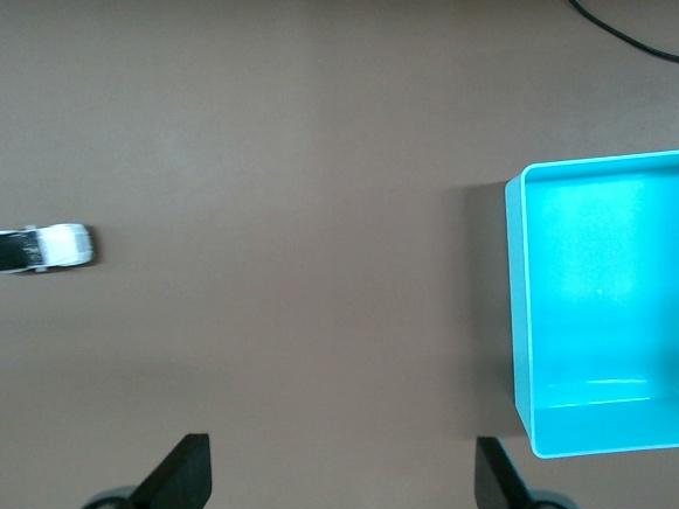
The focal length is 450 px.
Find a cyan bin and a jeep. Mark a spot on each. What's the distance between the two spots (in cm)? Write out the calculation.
Cyan bin: pixel (514, 305), depth ≈ 53.5 cm
Jeep: pixel (46, 248), depth ≈ 53.4 cm
Offset across the image ≈ 56.2 cm
Depth offset = 53.5 - 53.4 = 0.1 cm
Distance = sqrt(offset across the image^2 + depth offset^2) = sqrt(56.2^2 + 0.1^2) = 56.2 cm
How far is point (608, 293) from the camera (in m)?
0.552
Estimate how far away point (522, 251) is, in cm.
47.8
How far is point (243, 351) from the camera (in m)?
0.575
